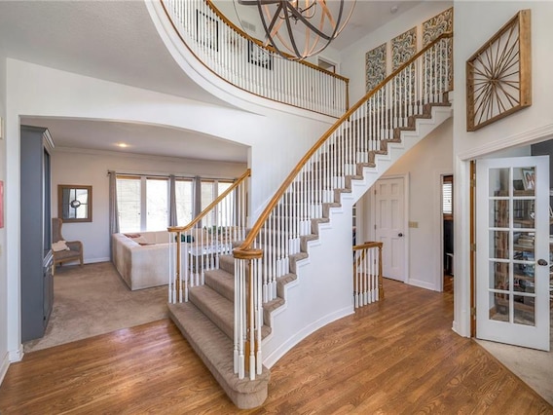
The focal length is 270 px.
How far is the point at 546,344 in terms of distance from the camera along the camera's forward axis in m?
2.80

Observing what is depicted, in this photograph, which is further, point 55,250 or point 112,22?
point 55,250

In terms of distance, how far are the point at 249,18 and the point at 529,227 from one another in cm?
556

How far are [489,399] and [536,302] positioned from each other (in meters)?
1.26

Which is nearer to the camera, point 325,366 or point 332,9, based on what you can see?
point 325,366

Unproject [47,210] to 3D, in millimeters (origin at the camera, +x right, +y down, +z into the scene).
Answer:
(-2811, 42, 3197)

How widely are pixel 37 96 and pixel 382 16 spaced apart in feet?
19.4

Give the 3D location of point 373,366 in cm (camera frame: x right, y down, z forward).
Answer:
(87, 144, 250)

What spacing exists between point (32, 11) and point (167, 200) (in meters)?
5.90

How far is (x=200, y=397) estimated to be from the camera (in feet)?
6.75

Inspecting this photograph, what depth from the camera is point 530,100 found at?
2.22m

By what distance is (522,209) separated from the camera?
285 cm

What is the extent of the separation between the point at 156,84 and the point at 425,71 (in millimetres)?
4078

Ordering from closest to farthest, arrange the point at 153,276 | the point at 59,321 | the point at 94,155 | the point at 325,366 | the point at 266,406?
the point at 266,406 → the point at 325,366 → the point at 59,321 → the point at 153,276 → the point at 94,155

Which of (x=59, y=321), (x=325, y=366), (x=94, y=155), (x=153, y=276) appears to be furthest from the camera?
(x=94, y=155)

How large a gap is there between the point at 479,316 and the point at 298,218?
222 centimetres

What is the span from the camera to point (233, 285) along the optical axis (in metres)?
3.09

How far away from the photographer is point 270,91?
14.6 ft

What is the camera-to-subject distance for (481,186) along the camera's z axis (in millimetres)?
3035

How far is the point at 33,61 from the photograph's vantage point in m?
2.55

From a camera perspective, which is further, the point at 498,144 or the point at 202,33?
the point at 202,33

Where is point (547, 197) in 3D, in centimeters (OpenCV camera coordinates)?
(258, -10, 271)

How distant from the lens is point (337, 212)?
3456mm
